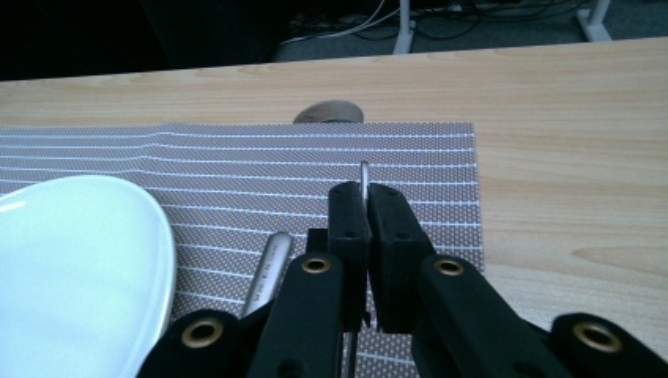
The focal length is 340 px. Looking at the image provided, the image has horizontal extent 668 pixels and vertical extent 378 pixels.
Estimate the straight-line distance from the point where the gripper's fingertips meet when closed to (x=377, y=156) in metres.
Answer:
0.094

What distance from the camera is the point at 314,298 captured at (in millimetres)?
60

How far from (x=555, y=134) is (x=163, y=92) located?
308 millimetres

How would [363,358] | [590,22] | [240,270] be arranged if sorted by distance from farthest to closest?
1. [590,22]
2. [240,270]
3. [363,358]

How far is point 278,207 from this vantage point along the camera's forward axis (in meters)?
0.189

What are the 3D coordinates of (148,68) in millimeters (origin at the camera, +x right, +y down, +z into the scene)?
(-702, -458, 1295)

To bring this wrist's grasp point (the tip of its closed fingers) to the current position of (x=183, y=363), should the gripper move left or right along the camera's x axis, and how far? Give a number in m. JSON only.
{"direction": "left", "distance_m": 0.031}

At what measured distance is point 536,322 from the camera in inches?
5.02

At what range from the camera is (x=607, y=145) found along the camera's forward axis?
0.176 m

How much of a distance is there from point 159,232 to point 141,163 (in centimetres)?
9.6

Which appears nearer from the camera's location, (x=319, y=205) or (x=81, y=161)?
(x=319, y=205)

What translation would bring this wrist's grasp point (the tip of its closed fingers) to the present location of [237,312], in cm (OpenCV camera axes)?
(-5.1, 4.8, 3.7)

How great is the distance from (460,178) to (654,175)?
0.086 m

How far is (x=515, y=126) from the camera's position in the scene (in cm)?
19.7

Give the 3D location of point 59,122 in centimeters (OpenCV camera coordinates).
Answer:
(-24.9, -6.1, 30.9)

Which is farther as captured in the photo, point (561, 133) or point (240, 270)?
point (561, 133)

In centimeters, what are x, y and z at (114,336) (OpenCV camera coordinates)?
(-9.6, 6.5, 14.9)

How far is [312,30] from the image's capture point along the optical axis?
1.795 m

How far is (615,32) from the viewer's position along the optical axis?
4.214ft

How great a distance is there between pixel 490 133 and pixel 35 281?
263 millimetres

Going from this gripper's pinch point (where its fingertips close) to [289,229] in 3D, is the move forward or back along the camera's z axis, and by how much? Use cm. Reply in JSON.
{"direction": "forward", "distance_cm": 6.6}

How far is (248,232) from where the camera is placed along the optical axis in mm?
181

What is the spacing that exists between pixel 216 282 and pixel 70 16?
4.579 feet

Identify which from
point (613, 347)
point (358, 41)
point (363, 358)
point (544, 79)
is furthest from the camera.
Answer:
point (358, 41)

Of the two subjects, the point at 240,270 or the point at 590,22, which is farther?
the point at 590,22

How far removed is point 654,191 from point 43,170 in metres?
0.382

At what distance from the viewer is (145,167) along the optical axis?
23.6 centimetres
